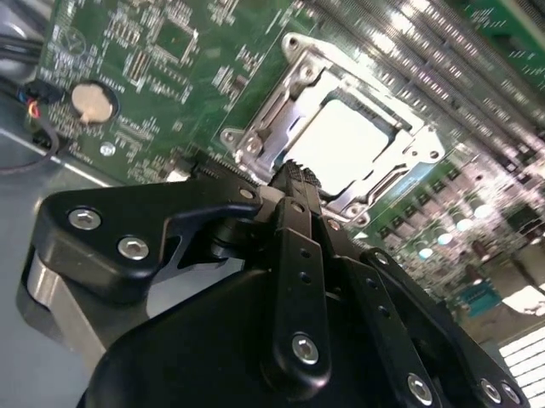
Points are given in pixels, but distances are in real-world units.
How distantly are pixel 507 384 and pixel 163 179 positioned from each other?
177 millimetres

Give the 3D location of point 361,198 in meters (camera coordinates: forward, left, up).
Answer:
(0.192, -0.051, 0.002)

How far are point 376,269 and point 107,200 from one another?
83 millimetres

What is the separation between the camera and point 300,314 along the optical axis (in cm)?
7.0

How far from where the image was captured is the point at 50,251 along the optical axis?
0.066 metres

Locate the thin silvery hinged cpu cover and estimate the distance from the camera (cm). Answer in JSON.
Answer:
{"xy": [282, 93], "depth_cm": 15.9}

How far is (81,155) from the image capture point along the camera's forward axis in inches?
7.50

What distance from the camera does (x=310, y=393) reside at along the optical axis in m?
0.059

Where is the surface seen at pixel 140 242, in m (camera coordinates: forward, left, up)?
(0.073, 0.028, -0.009)

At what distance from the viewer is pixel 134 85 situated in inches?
6.55

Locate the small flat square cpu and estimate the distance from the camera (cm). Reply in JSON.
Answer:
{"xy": [341, 139], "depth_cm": 16.9}

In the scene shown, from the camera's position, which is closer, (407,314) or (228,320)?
(228,320)

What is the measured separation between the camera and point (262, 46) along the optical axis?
0.153 meters

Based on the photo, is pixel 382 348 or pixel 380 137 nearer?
pixel 382 348

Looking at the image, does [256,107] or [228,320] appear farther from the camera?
[256,107]

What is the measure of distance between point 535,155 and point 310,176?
112 mm

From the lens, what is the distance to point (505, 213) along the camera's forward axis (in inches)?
7.80

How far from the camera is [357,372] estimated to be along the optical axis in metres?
0.070
